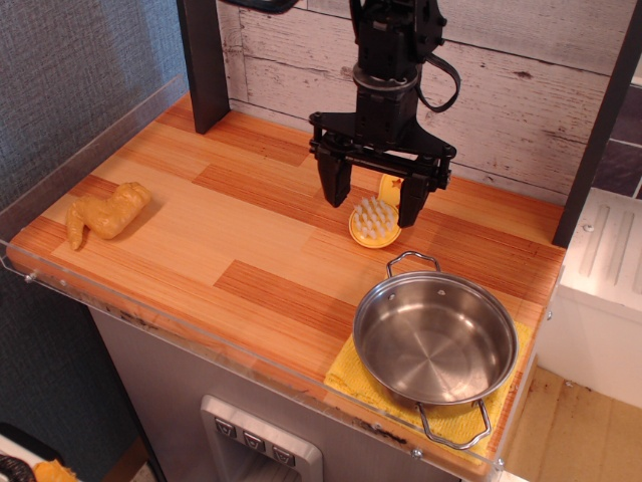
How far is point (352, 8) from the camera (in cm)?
34.9
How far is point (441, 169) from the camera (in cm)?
39.8
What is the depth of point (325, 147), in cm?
41.8
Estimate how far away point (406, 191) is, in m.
0.408
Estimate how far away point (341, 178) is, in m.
0.442
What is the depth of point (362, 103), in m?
0.382
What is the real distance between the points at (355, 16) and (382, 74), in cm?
3.7
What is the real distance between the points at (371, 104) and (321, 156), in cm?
5.8
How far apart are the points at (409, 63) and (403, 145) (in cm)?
5.3
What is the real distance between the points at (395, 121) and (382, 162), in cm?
3.9
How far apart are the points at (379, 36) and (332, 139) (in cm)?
8.8
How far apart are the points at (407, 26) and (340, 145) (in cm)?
10.5
